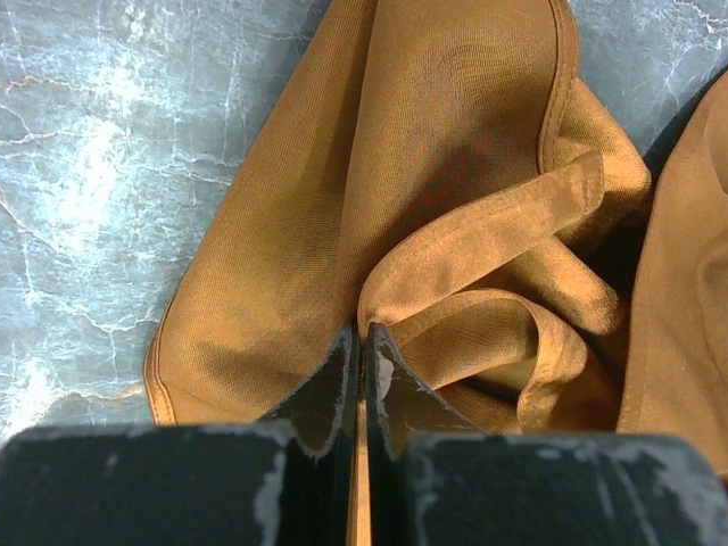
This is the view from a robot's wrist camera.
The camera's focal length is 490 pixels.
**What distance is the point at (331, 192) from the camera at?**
roughly 6.7 in

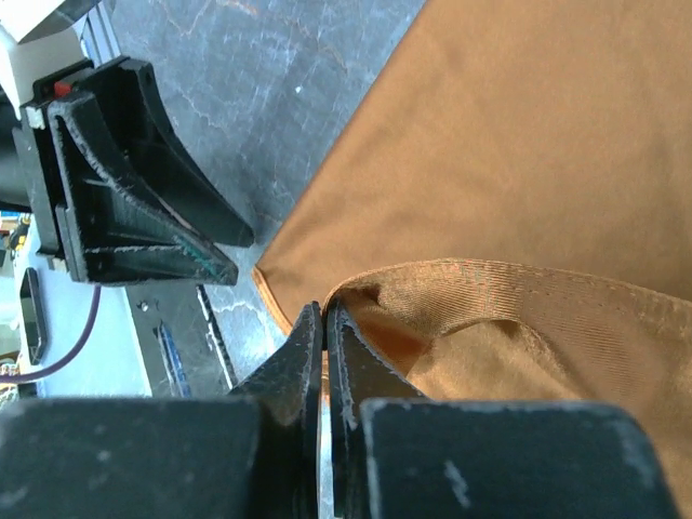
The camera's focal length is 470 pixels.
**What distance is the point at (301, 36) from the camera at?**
roughly 11.0 in

